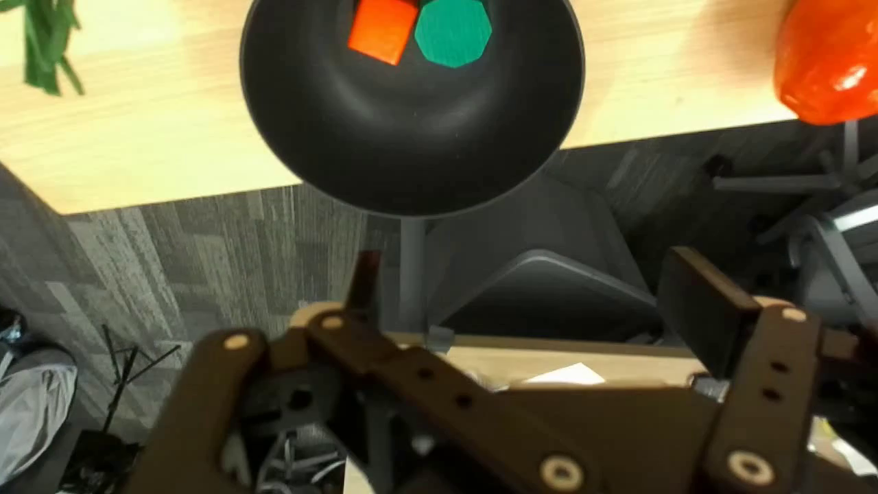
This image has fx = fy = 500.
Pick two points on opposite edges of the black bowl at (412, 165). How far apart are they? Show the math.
Real size ≈ 16.9 cm
Opposite edges: (247, 108), (578, 108)
Apparent size = 578 - 247 = 331 px
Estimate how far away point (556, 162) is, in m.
1.571
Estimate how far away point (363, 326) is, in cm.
11.1
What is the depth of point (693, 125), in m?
0.356
